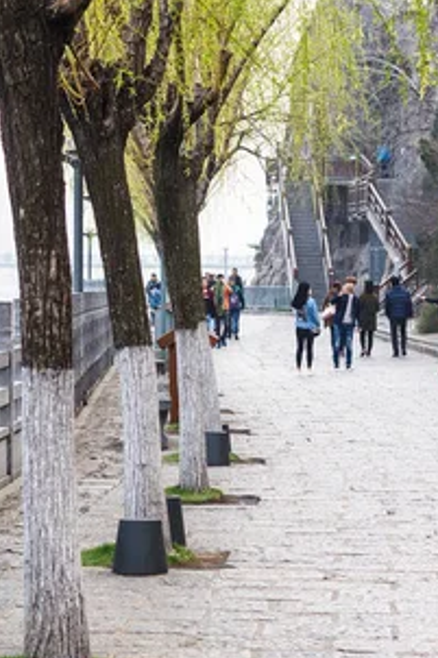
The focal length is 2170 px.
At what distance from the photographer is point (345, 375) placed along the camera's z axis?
39.4 m

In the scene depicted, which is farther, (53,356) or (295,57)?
(295,57)

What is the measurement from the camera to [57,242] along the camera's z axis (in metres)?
9.48

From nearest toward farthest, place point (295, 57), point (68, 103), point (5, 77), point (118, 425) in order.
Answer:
point (5, 77)
point (68, 103)
point (295, 57)
point (118, 425)

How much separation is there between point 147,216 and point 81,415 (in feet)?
66.2

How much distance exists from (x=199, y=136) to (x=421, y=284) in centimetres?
4839

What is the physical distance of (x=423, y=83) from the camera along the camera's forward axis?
9.21 metres

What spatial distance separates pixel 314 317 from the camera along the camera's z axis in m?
40.9

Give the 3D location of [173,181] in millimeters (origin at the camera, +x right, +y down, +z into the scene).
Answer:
(-377, -1208, 17846)

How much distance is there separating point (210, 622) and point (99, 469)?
10016 mm

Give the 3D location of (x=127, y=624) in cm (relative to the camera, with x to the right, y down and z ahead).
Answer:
(-45, 147, 1075)

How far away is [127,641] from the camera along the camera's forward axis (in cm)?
1021

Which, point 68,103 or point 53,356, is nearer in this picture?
point 53,356

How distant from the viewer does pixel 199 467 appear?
1711 centimetres

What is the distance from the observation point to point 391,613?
1121 cm

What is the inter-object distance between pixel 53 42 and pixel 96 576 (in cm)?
425

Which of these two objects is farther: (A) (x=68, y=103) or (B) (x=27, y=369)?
(A) (x=68, y=103)

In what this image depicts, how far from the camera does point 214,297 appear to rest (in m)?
53.6

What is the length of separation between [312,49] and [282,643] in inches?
378

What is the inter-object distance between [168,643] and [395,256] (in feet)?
207

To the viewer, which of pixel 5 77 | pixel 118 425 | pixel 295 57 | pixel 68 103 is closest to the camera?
pixel 5 77

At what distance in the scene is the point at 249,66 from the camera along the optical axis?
18317 millimetres

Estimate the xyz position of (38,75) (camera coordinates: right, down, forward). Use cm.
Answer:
(-77, -108, 920)
